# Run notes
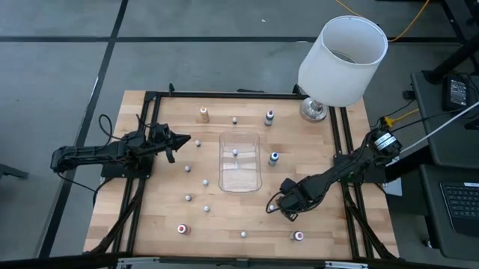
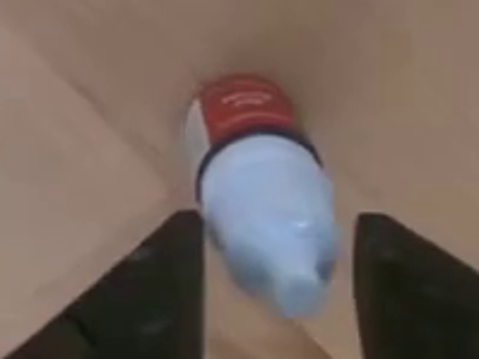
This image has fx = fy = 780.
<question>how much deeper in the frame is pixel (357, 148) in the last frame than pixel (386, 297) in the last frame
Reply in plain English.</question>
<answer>Measured from the camera, pixel (357, 148) in the last frame sits behind pixel (386, 297) in the last frame by 4.0 centimeters.</answer>
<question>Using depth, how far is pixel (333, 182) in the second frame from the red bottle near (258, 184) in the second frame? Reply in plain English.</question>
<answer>The red bottle near (258, 184) in the second frame lies at a distance from pixel (333, 182) in the second frame of about 4.1 centimeters.</answer>
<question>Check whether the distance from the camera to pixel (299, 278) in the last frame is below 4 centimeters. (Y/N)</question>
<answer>N</answer>
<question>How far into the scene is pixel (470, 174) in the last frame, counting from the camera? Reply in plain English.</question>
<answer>Relative to the camera, pixel (470, 174) in the last frame sits at a depth of 14.2 centimeters.</answer>
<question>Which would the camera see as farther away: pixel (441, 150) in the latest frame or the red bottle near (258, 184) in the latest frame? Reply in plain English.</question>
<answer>Comparing the red bottle near (258, 184) in the latest frame and pixel (441, 150) in the latest frame, the more distant object is pixel (441, 150) in the latest frame.</answer>
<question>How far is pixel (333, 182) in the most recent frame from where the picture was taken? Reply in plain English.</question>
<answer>The photo places pixel (333, 182) in the most recent frame at a depth of 14.1 centimeters.</answer>
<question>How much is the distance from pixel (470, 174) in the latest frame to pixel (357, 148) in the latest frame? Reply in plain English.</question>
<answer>In the real scene, pixel (470, 174) in the latest frame and pixel (357, 148) in the latest frame are separated by 2.1 centimeters, point to point.</answer>
